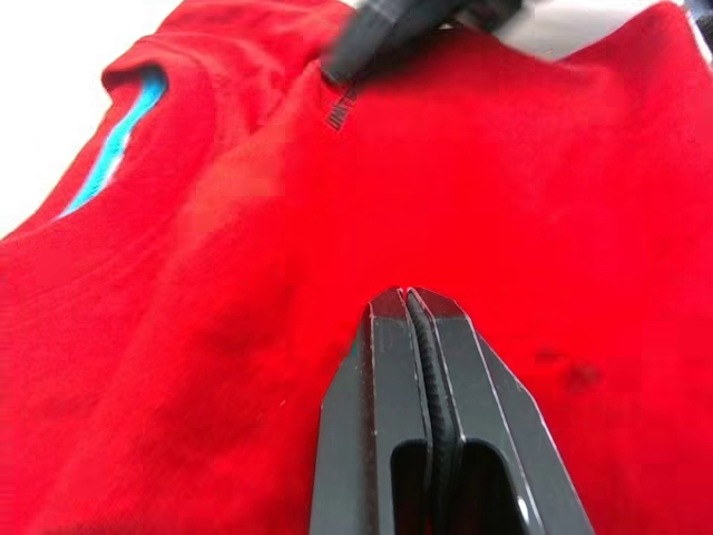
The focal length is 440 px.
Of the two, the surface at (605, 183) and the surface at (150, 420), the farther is the surface at (605, 183).
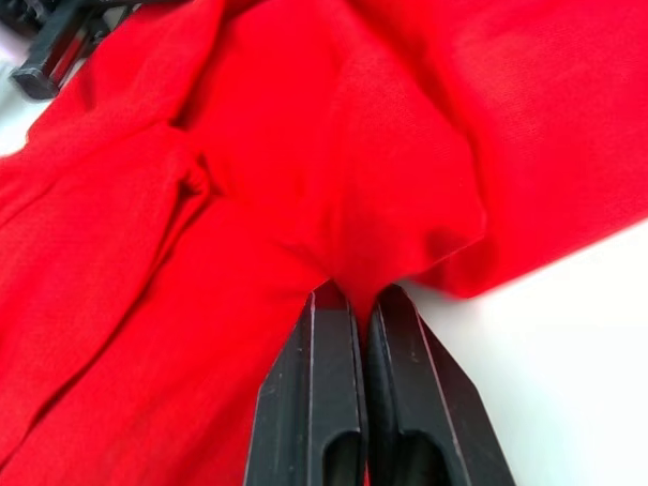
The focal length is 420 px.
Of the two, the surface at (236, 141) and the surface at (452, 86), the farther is the surface at (236, 141).
